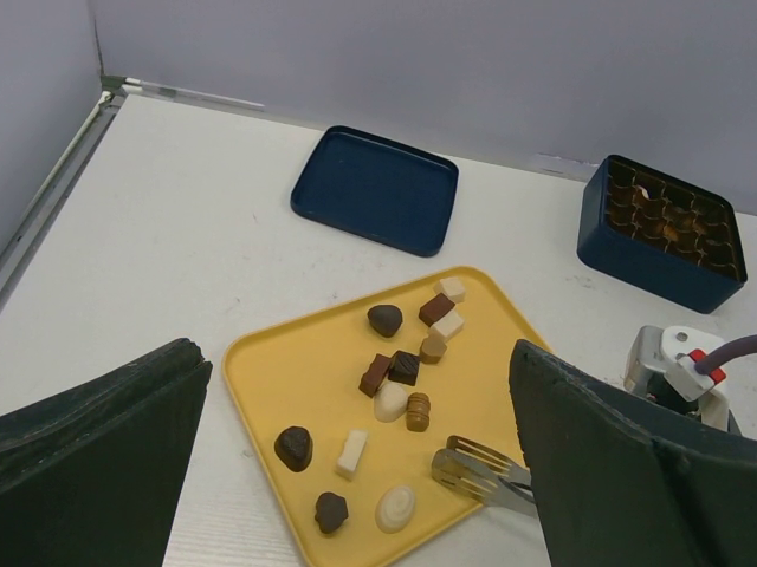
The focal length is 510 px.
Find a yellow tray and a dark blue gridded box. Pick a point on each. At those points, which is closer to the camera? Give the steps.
Yellow tray: at (297, 363), depth ≈ 46.4 cm
Dark blue gridded box: at (659, 241), depth ≈ 64.1 cm
Comparison: 46.4 < 64.1
Answer: yellow tray
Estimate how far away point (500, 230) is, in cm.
64.5
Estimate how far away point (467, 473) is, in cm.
41.4
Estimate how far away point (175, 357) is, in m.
0.127
